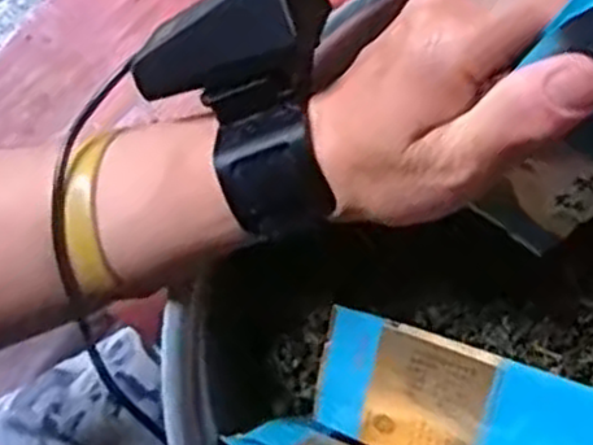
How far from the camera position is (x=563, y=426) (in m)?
0.336

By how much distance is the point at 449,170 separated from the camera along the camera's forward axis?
276 mm

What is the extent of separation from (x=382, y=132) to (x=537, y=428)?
5.27 inches

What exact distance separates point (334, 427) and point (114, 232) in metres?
0.120

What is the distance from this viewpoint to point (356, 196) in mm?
304

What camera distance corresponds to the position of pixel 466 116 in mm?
273

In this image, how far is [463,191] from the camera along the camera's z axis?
0.282 meters

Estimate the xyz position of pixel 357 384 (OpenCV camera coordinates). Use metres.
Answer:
(0.024, 0.064, 0.367)

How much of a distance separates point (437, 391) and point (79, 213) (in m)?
0.148

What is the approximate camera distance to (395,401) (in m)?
0.362

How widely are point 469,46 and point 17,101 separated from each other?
11.93 inches

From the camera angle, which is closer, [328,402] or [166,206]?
[166,206]

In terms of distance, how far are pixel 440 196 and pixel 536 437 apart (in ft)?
0.371

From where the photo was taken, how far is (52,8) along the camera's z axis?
0.501 m

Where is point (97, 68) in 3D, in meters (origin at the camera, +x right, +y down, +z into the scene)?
(-0.106, -0.083, 0.503)

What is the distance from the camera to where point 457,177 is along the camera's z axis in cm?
27.6

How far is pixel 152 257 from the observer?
33.3 centimetres

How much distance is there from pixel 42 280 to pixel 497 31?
192 millimetres

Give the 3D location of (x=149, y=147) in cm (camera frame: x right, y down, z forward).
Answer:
(-5.2, -2.8, 34.0)
